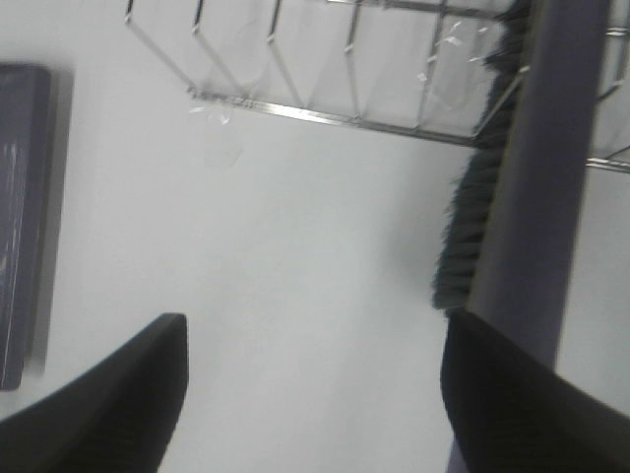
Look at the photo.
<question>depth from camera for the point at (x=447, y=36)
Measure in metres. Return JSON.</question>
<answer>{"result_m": 0.326}</answer>
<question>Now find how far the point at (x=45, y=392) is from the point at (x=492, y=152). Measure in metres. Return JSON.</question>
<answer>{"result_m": 0.342}</answer>
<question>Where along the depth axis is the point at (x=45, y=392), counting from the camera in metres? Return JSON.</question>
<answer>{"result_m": 0.349}</answer>
